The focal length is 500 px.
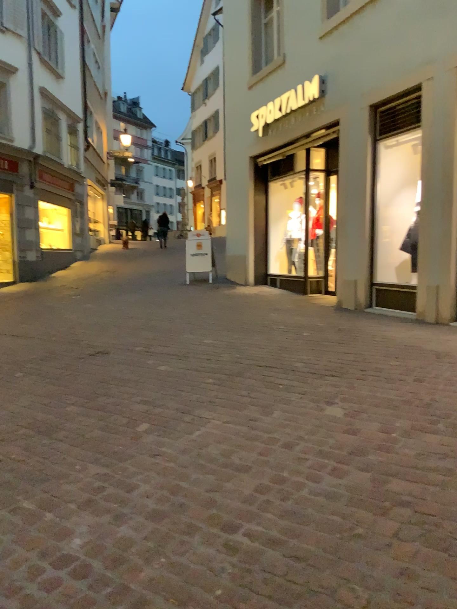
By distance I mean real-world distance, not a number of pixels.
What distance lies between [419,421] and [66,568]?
6.56 ft

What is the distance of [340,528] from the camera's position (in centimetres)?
204

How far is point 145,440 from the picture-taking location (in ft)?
10.1

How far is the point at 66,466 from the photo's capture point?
111 inches

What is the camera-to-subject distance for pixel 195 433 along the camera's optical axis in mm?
3092

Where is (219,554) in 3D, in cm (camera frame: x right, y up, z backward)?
(-3, -99, -195)

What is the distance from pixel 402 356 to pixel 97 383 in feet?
8.38

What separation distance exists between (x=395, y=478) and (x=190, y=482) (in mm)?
983

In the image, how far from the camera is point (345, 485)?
2344 mm

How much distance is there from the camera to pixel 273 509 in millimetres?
2211

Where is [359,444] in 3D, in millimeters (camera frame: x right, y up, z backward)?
(711, -793, -2713)

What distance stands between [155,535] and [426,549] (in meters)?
1.07

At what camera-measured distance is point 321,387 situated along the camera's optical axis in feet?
11.9

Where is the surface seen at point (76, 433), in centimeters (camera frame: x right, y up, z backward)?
(-99, -88, -328)

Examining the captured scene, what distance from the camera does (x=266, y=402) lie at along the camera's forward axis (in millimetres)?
3463

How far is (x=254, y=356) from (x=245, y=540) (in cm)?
255

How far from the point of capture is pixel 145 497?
241 cm
